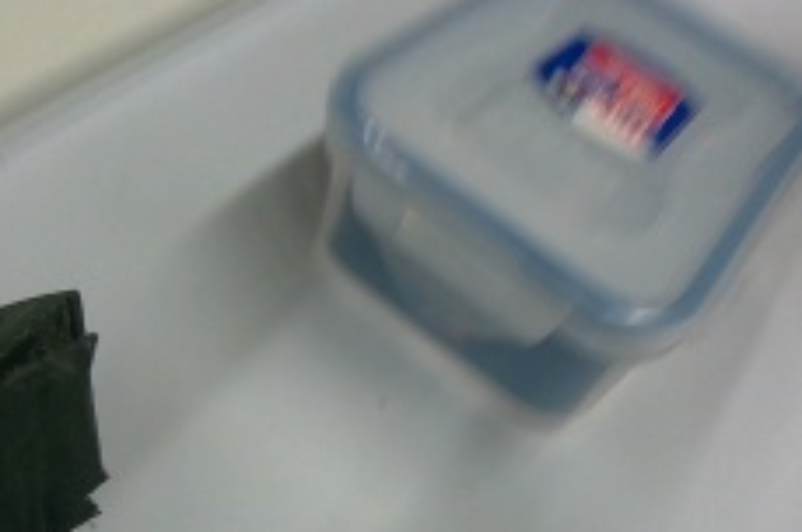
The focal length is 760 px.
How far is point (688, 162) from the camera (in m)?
0.173
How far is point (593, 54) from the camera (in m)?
0.187
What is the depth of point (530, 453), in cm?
17.7
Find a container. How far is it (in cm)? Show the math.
Pixel: (569, 166)
Endpoints: (386, 42), (721, 290)
Size in the image = √((721 - 386)² + (290 - 42)²) = 417 px
True size ≈ 9.0 cm
Distance from the camera = focal length · true size / size in the image = 760 · 9.0 / 417 = 16.4 cm
